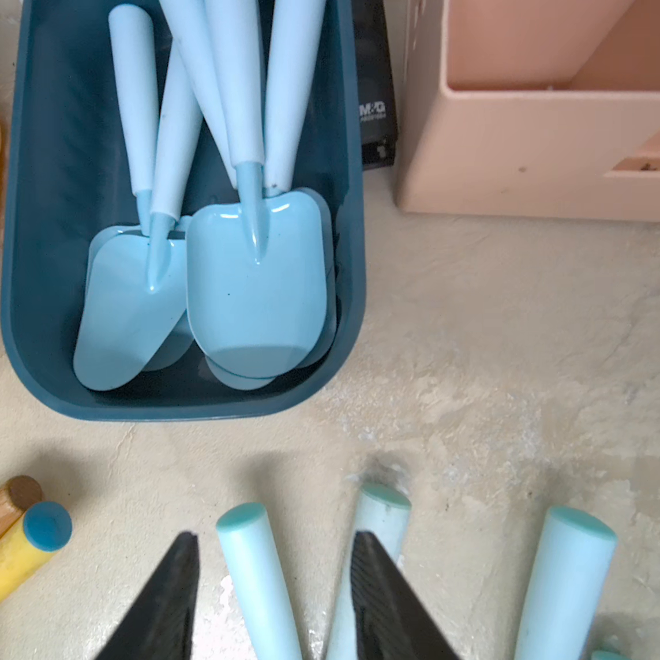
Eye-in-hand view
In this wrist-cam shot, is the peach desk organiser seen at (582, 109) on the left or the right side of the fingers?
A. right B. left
A
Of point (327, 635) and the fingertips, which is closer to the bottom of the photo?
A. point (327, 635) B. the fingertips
A
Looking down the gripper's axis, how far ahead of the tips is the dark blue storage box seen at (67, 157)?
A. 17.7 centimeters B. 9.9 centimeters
A
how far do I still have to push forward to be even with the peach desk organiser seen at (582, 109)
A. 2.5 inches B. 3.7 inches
B
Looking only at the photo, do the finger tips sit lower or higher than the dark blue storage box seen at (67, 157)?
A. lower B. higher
A
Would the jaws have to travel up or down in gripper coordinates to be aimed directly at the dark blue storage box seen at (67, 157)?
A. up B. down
A
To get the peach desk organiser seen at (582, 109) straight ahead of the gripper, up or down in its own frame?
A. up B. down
A
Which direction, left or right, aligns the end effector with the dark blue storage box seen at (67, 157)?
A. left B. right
A
